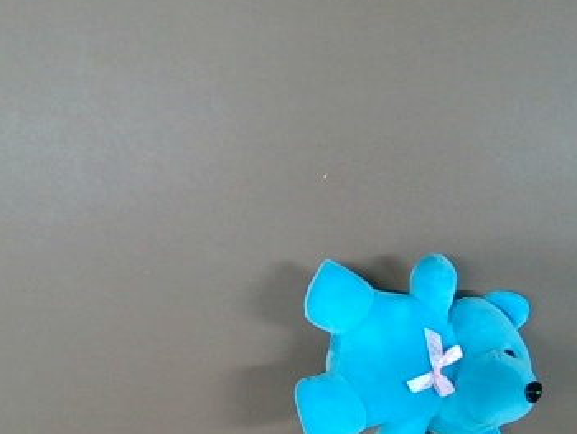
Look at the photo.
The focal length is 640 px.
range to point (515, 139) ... 55.5 cm
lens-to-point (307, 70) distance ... 54.5 cm
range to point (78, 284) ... 54.4 cm
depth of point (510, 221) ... 55.7 cm
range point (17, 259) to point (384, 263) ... 31.9 cm
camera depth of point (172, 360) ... 55.3 cm
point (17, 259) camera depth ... 54.1 cm
